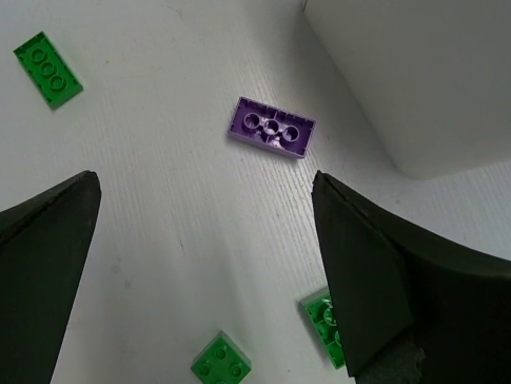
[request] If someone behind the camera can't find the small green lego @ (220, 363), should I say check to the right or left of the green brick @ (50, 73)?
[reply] Right.
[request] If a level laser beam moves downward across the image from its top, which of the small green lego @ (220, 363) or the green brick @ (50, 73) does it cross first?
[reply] The green brick.
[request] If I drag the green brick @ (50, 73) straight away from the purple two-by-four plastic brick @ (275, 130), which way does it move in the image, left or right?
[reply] Left.
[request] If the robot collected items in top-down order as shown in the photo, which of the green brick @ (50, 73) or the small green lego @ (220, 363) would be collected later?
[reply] The small green lego.
